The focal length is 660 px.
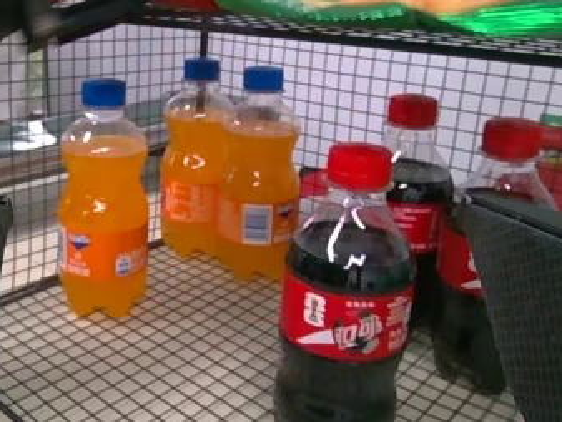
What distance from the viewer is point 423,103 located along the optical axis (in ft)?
1.472

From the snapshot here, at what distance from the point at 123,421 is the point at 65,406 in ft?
0.119

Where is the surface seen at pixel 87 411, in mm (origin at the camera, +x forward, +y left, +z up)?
(360, 109, -113)

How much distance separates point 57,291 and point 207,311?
11.7 cm

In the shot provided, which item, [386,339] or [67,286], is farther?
[67,286]

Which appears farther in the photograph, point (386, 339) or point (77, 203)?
point (77, 203)

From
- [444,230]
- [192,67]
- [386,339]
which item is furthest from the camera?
[192,67]

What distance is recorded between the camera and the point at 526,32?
26.8 cm

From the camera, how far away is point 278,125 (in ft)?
1.664

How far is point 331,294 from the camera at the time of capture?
33.0 centimetres

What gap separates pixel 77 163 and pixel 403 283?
21.8 centimetres

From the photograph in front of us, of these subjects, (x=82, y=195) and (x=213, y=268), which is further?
(x=213, y=268)

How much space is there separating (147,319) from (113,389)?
0.083 m

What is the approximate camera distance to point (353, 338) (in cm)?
33.6

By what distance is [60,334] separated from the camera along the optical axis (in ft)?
1.412

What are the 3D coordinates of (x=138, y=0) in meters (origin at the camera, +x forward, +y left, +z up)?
(0.339, 0.076, 0.113)

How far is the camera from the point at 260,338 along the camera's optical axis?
453 mm

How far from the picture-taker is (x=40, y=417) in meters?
0.351

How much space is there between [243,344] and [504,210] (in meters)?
0.361

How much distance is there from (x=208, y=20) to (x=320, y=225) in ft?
0.446

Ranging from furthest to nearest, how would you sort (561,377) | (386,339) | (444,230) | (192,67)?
1. (192,67)
2. (444,230)
3. (386,339)
4. (561,377)

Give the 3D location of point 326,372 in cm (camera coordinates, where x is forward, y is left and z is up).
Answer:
(34.0, -2.2, -8.1)

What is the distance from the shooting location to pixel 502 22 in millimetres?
269
